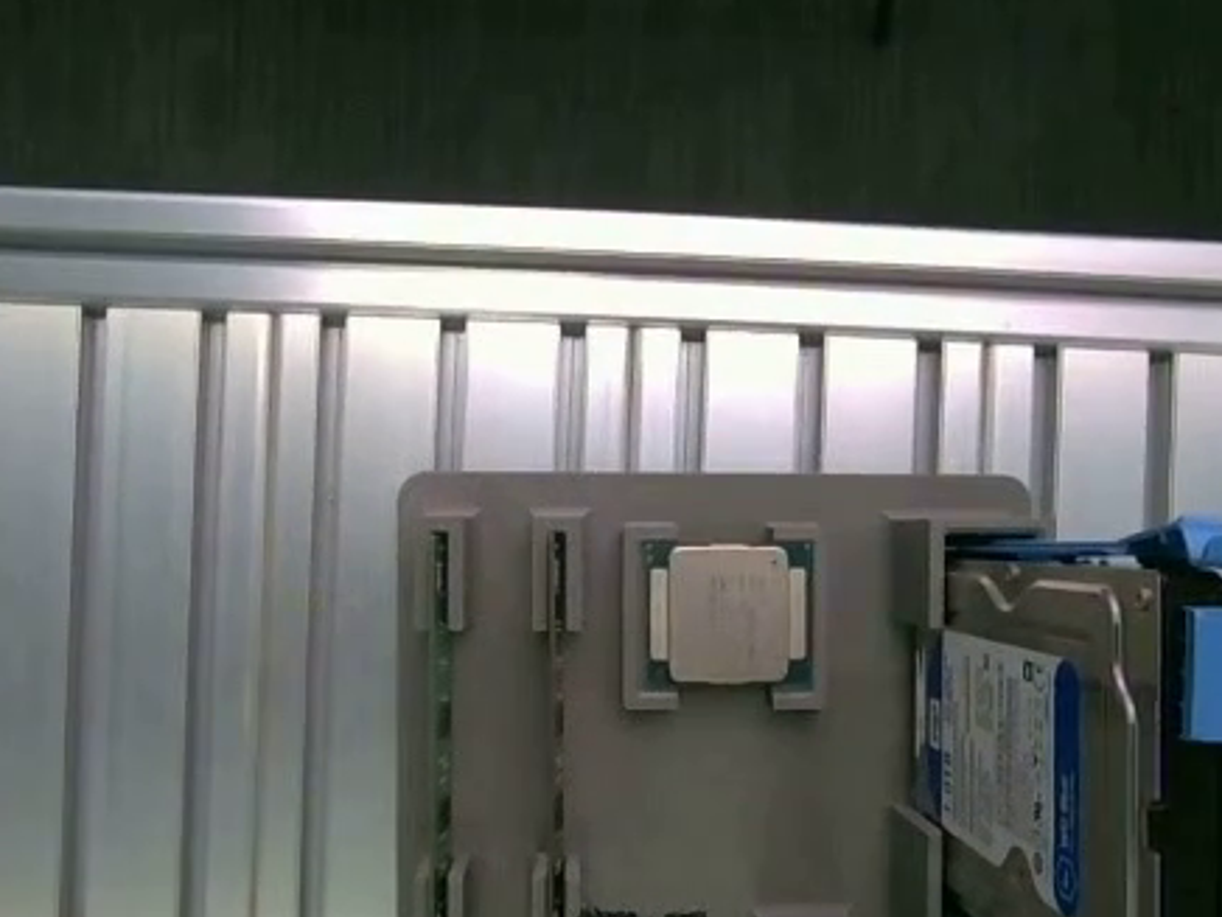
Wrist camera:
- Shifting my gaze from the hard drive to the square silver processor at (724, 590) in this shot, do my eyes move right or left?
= left
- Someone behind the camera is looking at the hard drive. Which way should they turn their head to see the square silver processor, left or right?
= left
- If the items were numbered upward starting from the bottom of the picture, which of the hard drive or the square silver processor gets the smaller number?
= the hard drive
